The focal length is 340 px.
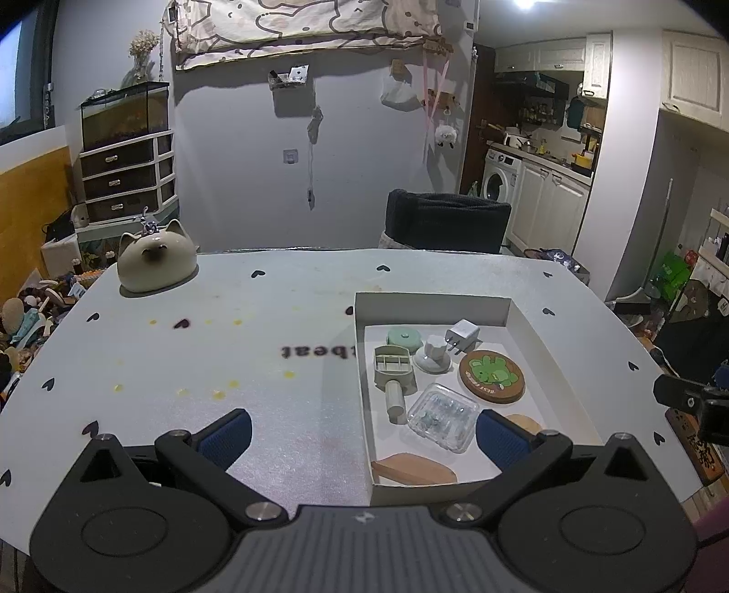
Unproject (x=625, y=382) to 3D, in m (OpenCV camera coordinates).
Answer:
(0.448, 0.084, 0.453)

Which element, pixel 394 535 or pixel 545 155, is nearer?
pixel 394 535

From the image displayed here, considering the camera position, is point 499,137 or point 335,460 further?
point 499,137

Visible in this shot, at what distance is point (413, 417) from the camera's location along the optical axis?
0.390 metres

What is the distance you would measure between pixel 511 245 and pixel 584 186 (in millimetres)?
1055

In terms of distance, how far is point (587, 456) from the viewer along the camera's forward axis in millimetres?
79

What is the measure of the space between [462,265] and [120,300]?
73.2cm

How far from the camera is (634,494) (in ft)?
0.171

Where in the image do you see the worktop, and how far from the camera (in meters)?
(228, 347), 0.468 meters

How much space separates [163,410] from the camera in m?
0.364

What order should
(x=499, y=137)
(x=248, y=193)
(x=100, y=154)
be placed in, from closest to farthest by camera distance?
(x=100, y=154) < (x=248, y=193) < (x=499, y=137)

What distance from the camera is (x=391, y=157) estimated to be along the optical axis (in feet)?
3.809

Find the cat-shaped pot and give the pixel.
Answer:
(156, 262)

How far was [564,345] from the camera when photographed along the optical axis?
1.721 feet

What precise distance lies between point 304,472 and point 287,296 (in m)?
0.339

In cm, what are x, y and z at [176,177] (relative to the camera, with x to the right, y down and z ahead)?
(-73.6, -61.1, 108.5)

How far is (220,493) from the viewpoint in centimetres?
6.4

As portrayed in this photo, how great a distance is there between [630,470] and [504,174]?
3.110 meters

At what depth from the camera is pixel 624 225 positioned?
137.5cm
